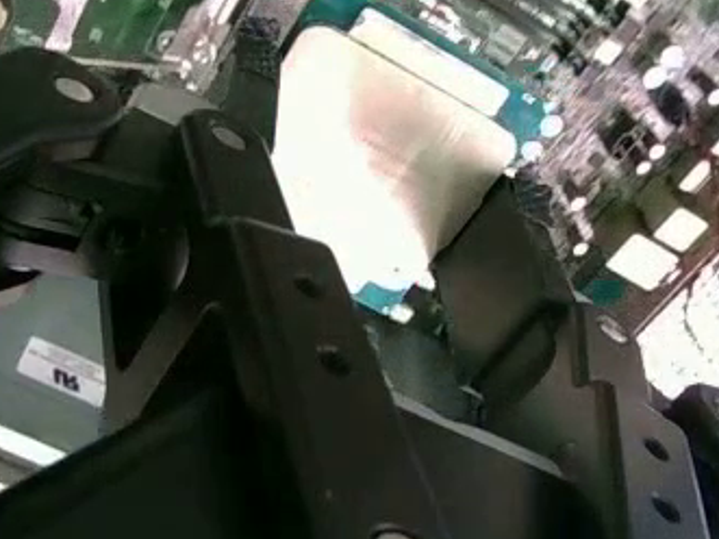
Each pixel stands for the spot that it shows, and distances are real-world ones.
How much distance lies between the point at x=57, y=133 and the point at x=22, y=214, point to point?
1.1 centimetres

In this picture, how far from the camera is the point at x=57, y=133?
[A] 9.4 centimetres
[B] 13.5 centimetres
A

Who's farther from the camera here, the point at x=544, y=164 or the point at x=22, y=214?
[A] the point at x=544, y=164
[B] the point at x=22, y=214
A

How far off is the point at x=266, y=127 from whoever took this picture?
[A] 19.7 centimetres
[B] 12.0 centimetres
B

